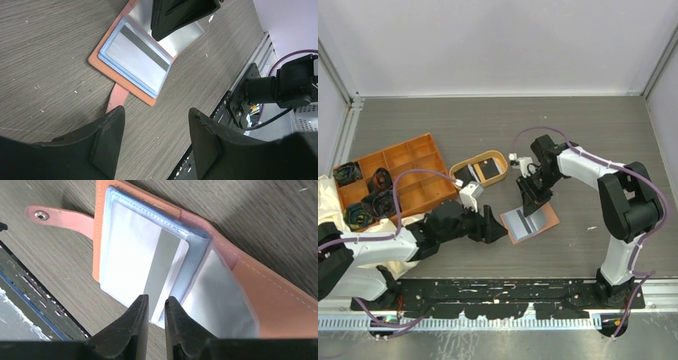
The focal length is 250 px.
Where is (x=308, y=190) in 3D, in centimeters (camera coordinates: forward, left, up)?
(10.6, -6.4, 3.4)

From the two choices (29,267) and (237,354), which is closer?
(237,354)

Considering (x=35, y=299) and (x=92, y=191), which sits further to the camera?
(x=35, y=299)

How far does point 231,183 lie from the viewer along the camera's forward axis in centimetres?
12.1

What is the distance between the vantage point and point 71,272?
0.804 ft

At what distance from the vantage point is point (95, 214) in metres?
0.173

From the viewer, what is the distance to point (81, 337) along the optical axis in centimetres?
32.1

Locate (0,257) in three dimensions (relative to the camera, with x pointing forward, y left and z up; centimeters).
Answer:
(31.6, 20.0, 1.6)

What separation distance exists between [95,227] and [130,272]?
42 mm

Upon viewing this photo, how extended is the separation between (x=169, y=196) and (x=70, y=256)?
0.417 feet

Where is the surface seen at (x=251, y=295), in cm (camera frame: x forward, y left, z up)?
(13.4, -4.9, -1.3)

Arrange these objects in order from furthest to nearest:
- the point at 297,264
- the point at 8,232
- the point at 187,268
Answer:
the point at 8,232, the point at 187,268, the point at 297,264

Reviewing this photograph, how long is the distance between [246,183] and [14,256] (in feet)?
0.911

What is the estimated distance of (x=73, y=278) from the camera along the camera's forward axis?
0.820 feet

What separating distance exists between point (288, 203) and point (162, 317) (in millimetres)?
116

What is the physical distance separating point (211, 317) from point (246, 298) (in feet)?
0.088

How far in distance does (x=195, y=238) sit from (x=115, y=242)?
0.061m

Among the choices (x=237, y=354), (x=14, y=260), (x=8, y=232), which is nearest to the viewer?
(x=237, y=354)

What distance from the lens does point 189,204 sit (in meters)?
0.139

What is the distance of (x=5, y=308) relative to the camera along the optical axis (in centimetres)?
41.3

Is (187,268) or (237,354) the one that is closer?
(237,354)

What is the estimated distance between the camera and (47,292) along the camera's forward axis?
30.1 cm

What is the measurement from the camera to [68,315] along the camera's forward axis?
30.4 cm
